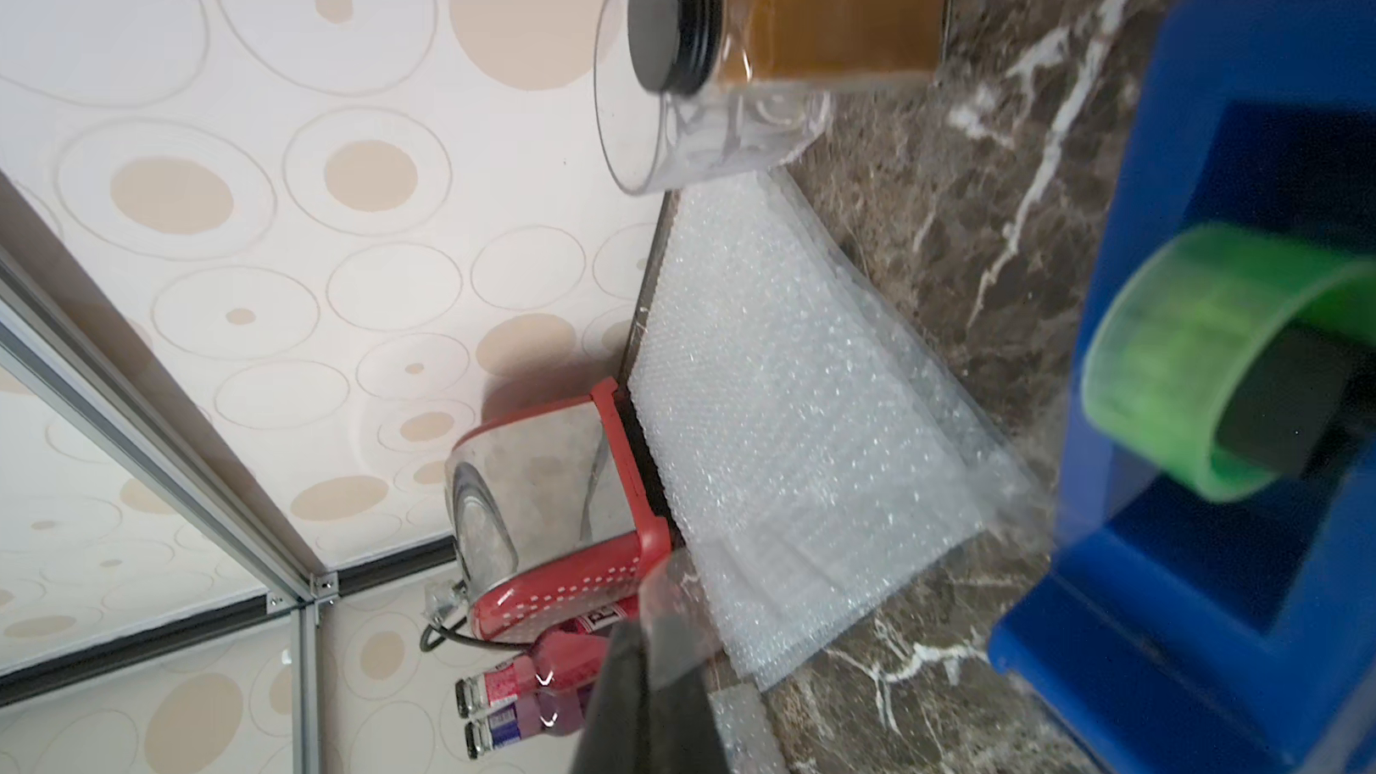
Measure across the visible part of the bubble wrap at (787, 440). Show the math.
Actual size ≈ 26.1 cm
Edges: (661, 267), (896, 589)
Size in the image = √((896 − 661)² + (589 − 267)²) = 399 px
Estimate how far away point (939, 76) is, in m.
0.21
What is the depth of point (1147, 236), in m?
0.10
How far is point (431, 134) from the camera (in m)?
0.38
